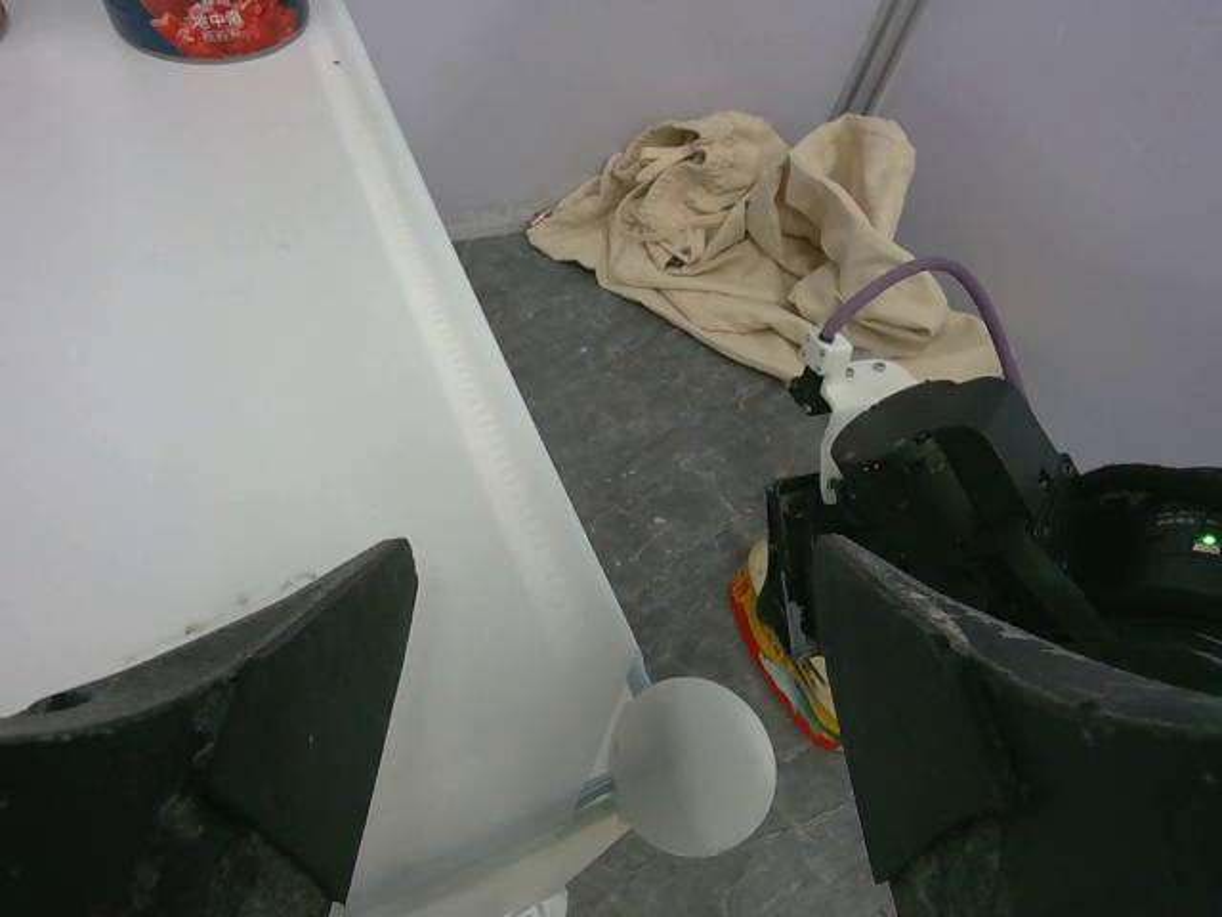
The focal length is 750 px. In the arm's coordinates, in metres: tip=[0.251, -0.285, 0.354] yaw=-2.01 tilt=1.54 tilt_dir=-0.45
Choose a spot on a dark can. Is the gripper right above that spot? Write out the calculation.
Dark can: at (180, 29)
Spot straight below the gripper: (583, 620)
Error right in the image ≈ -0.154 m
Error up in the image ≈ 0.210 m
Image right, in the arm's axes = (cos(yaw), sin(yaw)) = (cos(-2.01), sin(-2.01)) = (-0.425, -0.905)
Image up, in the arm's axes = (-sin(yaw), cos(yaw)) = (0.905, -0.425)
Move = error right × image right + error up × image up = -0.154 × (-0.425, -0.905) + 0.210 × (0.905, -0.425) = (0.256, 0.050) m
Goal = tip + move = (0.251, -0.285) + (0.256, 0.050) = (0.507, -0.235) m
Length of the move = √(0.256² + 0.050²) = 0.261 m
Lined up (within 0.02 m)? 0.261 ≥ 0.02, so no
